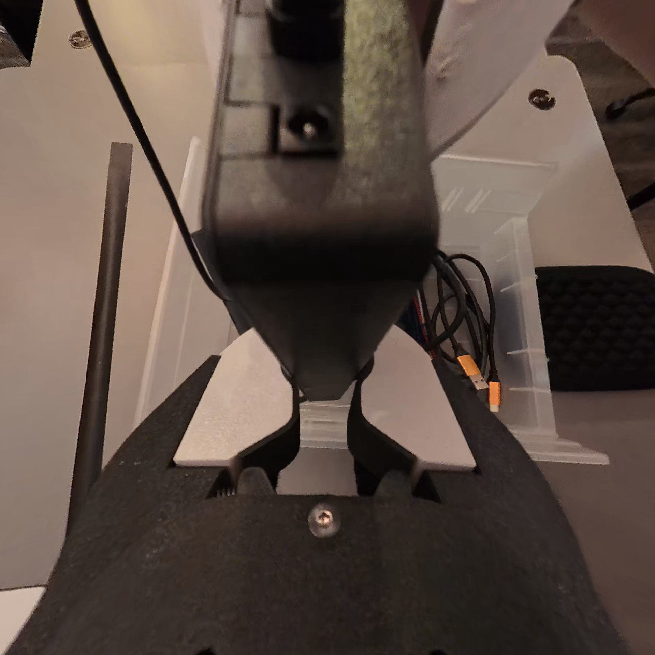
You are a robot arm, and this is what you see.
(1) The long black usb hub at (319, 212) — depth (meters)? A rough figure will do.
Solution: About 0.03 m.
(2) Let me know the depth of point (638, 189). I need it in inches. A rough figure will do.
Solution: It's 47 in away.
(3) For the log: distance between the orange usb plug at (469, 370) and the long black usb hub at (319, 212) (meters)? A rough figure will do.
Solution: Close to 0.23 m.
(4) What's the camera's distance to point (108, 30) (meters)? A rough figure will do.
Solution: Roughly 0.40 m from the viewpoint.
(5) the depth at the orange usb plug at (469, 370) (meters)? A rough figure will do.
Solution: Depth: 0.22 m.
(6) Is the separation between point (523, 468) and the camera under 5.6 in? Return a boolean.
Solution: true
